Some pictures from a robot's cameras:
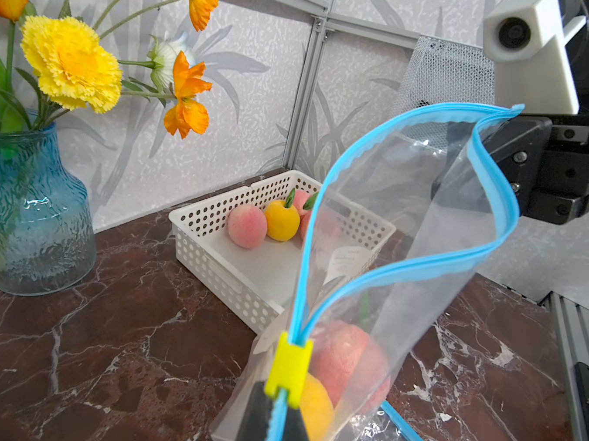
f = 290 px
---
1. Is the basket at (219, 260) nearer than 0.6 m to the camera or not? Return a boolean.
True
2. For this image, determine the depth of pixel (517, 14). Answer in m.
0.194 m
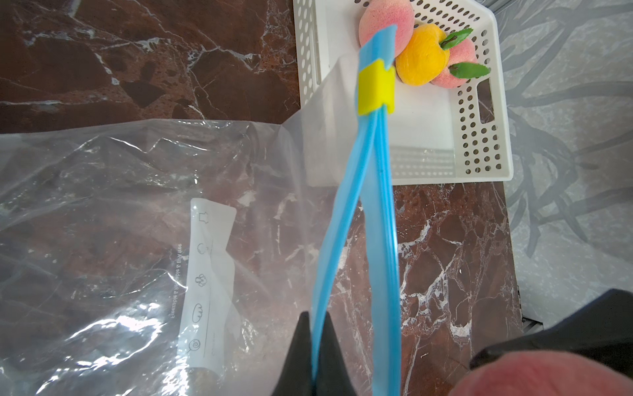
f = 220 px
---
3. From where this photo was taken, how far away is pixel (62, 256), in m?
0.172 m
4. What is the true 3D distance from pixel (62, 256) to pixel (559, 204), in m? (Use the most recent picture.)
0.795 m
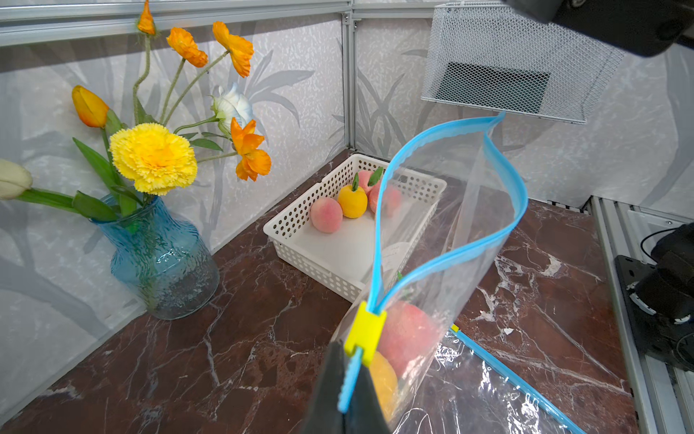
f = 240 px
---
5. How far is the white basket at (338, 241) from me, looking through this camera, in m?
0.545 m
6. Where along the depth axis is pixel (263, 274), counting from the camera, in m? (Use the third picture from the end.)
0.495 m
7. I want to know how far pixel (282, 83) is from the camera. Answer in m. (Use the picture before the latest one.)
0.270 m
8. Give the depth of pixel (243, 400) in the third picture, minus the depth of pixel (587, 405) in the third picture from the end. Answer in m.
-0.111 m
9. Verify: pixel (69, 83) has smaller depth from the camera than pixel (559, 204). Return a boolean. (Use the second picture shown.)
True
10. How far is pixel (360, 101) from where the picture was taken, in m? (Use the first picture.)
0.804 m
